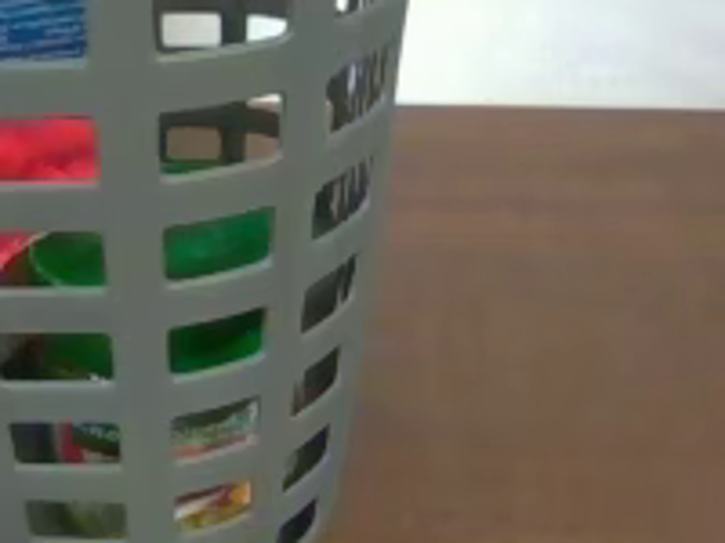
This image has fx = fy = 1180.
- I need to know which is nearer the camera, point (x=273, y=280) or point (x=708, y=454).
1) point (x=273, y=280)
2) point (x=708, y=454)
- 1
- Order point (x=233, y=425) and point (x=444, y=425) by distance to the camera: which is closest?
1) point (x=444, y=425)
2) point (x=233, y=425)
- 2
- Looking at this photo, what's the depth of point (x=317, y=352)?
1) 9.8 in
2) 5.5 in
- 1
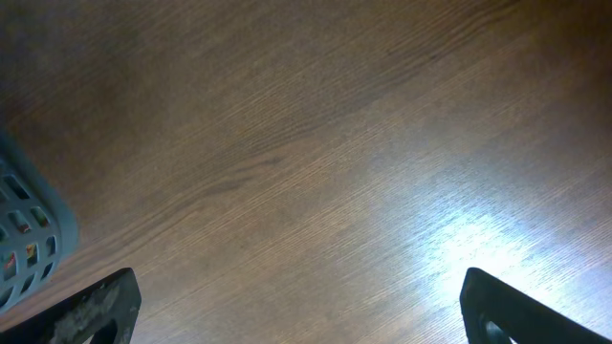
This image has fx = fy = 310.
- Order point (x=48, y=247) and point (x=587, y=76) by distance to the camera: which is closest?
1) point (x=48, y=247)
2) point (x=587, y=76)
- 1
- Looking at this photo, what's the depth of point (x=456, y=59)?
1) 12.6 in
2) 25.8 in
- 1
